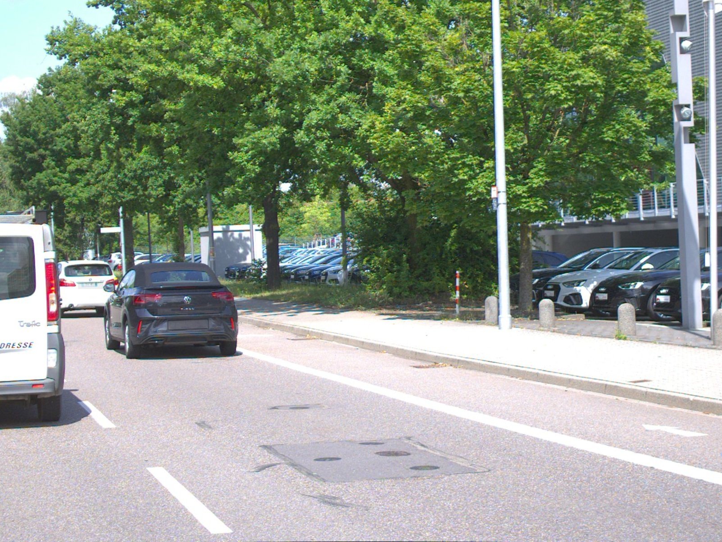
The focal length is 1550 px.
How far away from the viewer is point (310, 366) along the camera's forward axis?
22374 mm

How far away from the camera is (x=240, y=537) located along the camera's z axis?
28.2 ft

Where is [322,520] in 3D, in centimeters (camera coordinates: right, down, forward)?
(-22, 144, 901)

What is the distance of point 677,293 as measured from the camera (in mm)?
26913

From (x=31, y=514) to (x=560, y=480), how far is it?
11.5ft

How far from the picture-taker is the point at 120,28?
46508 mm

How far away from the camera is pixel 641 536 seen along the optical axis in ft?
27.3

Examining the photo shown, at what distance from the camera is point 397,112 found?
3393 centimetres

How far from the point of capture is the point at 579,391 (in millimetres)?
17277

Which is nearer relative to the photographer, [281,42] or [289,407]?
[289,407]

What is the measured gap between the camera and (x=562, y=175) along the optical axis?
27.7 metres

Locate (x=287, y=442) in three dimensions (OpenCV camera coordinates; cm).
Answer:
(-63, 146, 1325)

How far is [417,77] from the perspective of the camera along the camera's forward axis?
33156 mm

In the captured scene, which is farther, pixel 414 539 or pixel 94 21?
pixel 94 21

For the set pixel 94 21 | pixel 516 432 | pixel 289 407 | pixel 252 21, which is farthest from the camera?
pixel 94 21

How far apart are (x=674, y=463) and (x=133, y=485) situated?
12.7 feet

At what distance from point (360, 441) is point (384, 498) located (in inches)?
126

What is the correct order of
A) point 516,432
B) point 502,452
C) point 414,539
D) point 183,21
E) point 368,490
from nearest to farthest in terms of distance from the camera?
1. point 414,539
2. point 368,490
3. point 502,452
4. point 516,432
5. point 183,21

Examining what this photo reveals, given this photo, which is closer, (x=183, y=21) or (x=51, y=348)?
(x=51, y=348)

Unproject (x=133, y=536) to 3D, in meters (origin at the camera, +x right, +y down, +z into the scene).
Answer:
(-1.29, 1.50, 8.78)

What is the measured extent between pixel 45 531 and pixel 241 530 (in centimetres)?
117

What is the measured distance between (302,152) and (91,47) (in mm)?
11801

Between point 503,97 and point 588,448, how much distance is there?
59.9 feet
